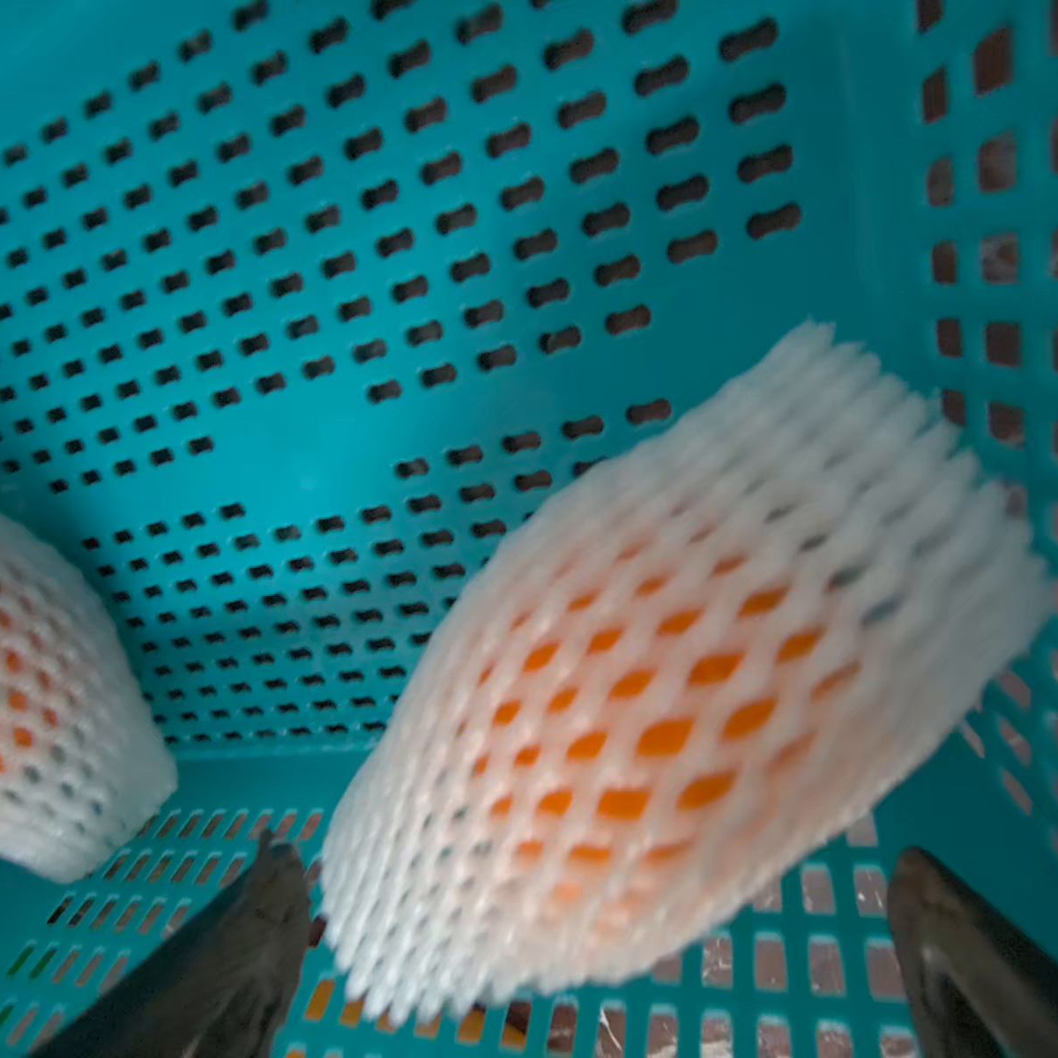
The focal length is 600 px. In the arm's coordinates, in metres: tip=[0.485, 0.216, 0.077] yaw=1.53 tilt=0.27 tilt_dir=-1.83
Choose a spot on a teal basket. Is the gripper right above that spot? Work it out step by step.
Teal basket: pixel (267, 280)
Where the gripper would land: (595, 871)
Gap right in the image: about -0.093 m
Gap up in the image: about 0.079 m
Image right, in the arm's axes = (cos(yaw), sin(yaw)) = (cos(1.53), sin(1.53)) = (0.041, 0.999)
Image up, in the arm's axes = (-sin(yaw), cos(yaw)) = (-0.999, 0.041)
Move = gap right * image right + gap up * image up = -0.093 * (0.041, 0.999) + 0.079 * (-0.999, 0.041) = (-0.083, -0.090) m
Target = tip + move = (0.485, 0.216) + (-0.083, -0.090) = (0.402, 0.126) m
Distance to move = sqrt((-0.083)^2 + (-0.090)^2) = 0.122 m
Lined up (within 0.02 m)? 0.122 >= 0.02, so no
